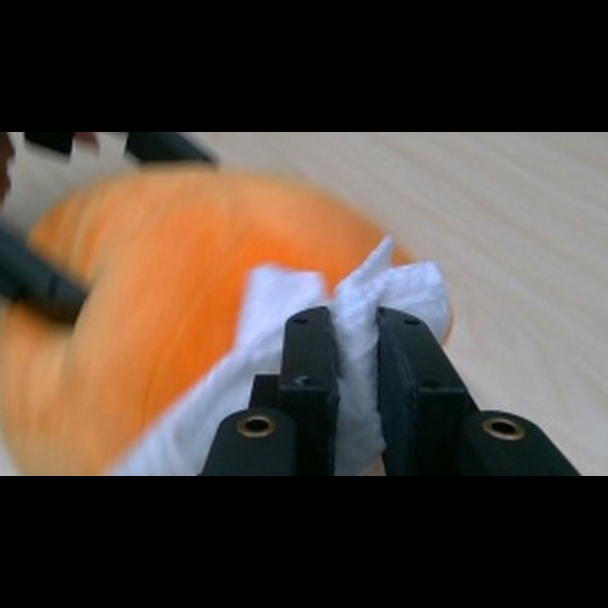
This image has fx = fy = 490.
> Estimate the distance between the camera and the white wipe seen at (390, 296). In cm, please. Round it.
12 centimetres
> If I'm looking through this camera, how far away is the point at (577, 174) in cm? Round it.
30 centimetres
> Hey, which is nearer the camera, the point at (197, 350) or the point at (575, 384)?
the point at (197, 350)
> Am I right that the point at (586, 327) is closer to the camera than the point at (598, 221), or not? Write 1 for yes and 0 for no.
1
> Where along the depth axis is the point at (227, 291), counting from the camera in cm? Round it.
11 centimetres
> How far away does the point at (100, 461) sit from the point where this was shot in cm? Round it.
10 centimetres
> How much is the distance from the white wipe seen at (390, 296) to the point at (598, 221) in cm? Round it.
21 centimetres
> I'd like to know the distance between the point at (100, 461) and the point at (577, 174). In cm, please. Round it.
31 centimetres
